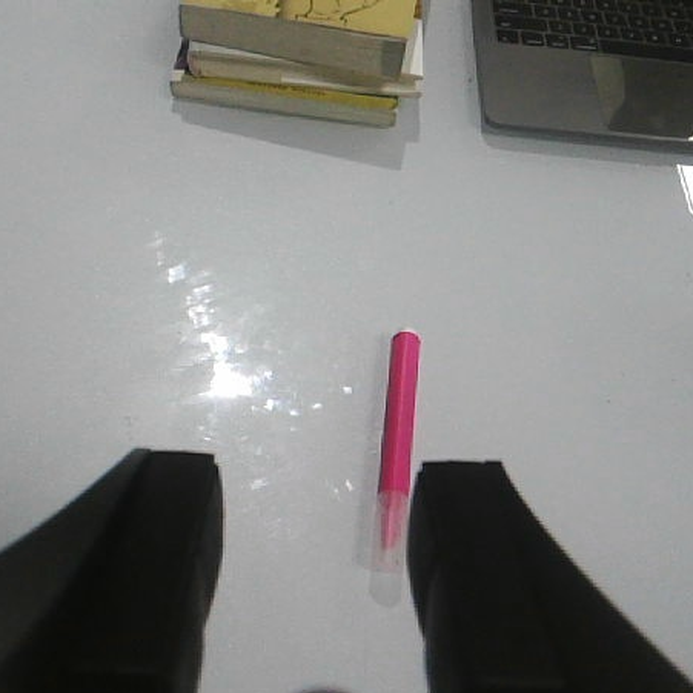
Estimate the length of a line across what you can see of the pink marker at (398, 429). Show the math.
Actual span: about 12.5 cm
Edges: (388, 568), (406, 330)
Span in the image = sqrt((406 - 388)^2 + (568 - 330)^2) = 239 px
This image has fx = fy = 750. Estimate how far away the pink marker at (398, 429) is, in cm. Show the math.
Distance = focal length * actual span / span in the image = 750 * 12.5 / 239 = 39.2 cm
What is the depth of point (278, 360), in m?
0.409
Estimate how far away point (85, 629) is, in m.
0.080
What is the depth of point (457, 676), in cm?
7.7
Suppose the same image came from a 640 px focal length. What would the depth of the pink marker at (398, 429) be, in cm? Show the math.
Distance = focal length * actual span / span in the image = 640 * 12.5 / 239 = 33.5 cm
